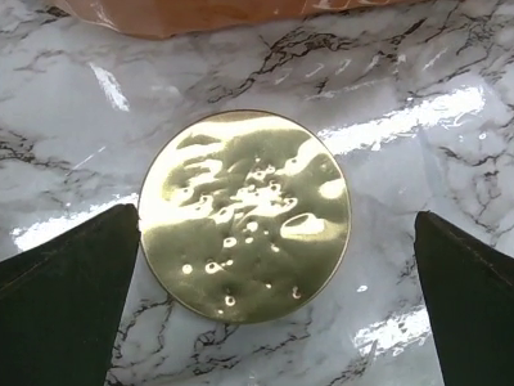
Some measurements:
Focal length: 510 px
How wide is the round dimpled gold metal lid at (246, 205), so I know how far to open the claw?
81 mm.
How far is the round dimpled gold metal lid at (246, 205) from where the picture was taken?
196 mm.
